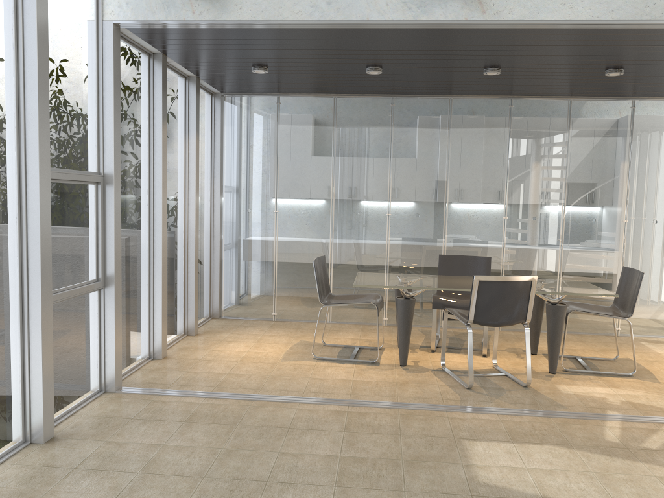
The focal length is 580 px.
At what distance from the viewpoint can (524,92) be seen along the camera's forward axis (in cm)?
624

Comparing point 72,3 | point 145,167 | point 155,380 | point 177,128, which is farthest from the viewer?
point 177,128

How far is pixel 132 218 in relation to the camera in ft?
15.6

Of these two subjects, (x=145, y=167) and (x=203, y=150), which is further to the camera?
(x=203, y=150)

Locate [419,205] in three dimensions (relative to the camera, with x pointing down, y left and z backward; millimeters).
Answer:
(-503, -1025, -6709)

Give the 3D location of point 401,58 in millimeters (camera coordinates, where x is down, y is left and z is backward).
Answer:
(-1627, -590, -4915)

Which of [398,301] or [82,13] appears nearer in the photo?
[82,13]

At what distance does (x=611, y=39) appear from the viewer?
13.8ft

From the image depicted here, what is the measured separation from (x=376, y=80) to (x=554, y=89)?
1.90m

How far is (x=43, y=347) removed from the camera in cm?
335

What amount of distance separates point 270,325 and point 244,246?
1.01 meters

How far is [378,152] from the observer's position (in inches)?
263

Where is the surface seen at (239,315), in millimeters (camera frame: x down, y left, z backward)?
(810, 1127, -7012)

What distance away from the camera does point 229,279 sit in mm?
6998

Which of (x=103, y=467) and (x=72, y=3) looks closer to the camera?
(x=103, y=467)

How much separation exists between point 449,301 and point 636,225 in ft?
8.42

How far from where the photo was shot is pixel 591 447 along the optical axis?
3542mm

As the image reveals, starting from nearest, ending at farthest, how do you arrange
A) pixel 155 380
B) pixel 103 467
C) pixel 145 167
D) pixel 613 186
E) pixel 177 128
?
pixel 103 467 < pixel 155 380 < pixel 145 167 < pixel 177 128 < pixel 613 186

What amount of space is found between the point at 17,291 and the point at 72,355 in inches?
30.7

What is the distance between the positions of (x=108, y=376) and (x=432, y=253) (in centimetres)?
388

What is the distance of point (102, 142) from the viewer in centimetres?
414

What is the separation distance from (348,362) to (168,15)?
322 cm

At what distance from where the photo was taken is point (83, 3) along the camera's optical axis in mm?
3876
